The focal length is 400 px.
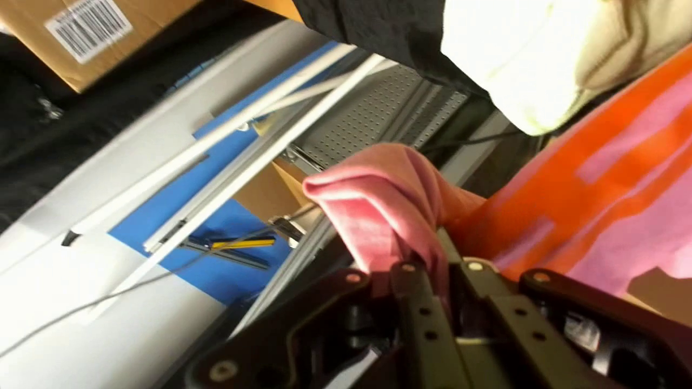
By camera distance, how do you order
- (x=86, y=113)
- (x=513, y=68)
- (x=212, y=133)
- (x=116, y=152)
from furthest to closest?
(x=116, y=152) > (x=212, y=133) > (x=86, y=113) > (x=513, y=68)

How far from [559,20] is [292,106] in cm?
103.9

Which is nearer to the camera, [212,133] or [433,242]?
[433,242]

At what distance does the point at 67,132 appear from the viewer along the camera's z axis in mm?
847

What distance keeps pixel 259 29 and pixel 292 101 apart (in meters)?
0.242

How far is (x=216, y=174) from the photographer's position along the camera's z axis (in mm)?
1402

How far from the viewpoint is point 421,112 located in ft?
3.887

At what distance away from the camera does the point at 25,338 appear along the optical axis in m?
1.287

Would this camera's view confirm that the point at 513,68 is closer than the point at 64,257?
Yes

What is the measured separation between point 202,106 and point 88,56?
88.9cm

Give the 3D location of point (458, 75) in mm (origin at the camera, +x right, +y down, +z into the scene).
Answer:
(112, -122, 399)

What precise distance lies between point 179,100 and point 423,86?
68.2cm

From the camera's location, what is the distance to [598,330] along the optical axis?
109 millimetres

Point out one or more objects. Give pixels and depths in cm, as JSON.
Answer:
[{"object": "pink cloth", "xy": [389, 186], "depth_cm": 15.3}]

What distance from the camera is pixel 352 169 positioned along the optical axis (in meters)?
0.155

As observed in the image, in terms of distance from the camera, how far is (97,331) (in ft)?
4.695

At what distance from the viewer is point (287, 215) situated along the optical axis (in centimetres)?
138.6

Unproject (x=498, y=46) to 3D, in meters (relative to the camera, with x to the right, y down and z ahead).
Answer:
(0.122, -0.122, 0.321)
